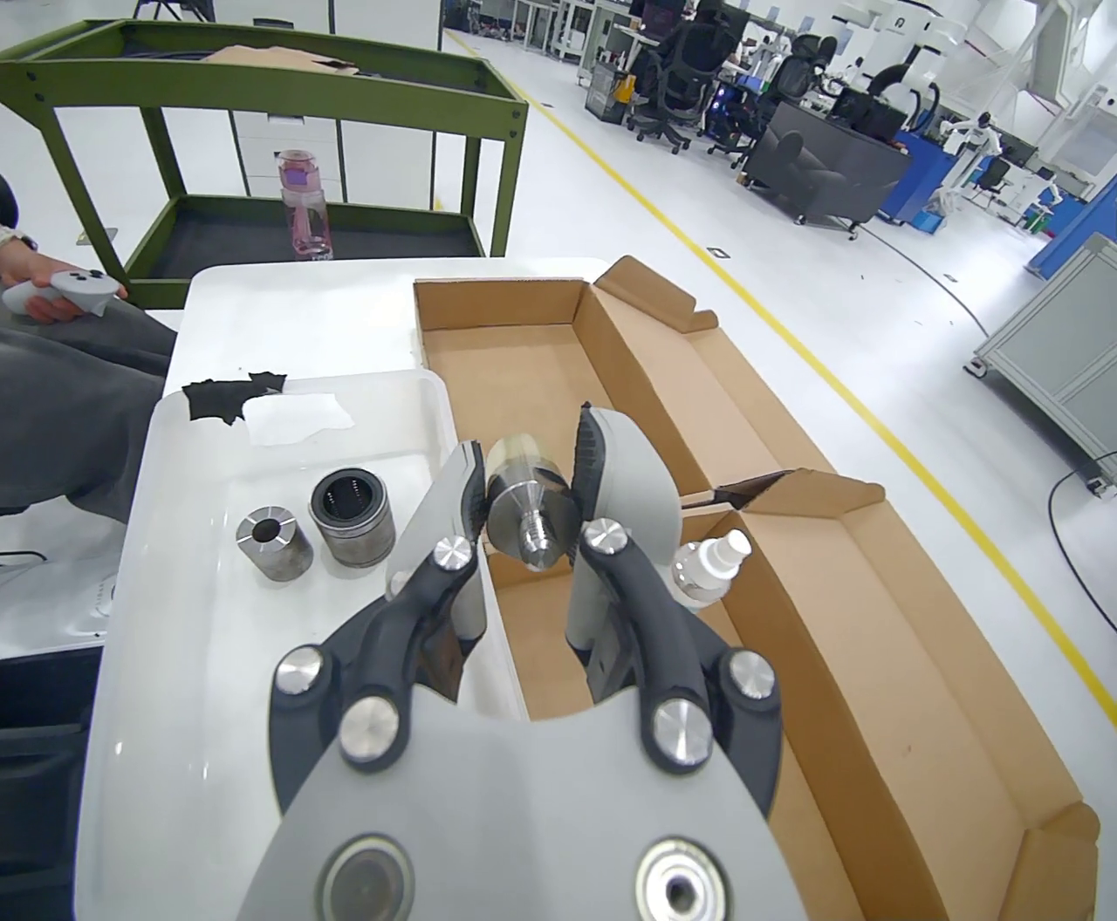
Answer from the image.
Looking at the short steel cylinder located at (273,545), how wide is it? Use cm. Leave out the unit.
3.8
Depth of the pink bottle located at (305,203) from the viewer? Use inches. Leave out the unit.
29.7
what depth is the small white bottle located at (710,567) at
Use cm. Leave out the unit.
25.4
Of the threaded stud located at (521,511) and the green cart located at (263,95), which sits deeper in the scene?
green cart
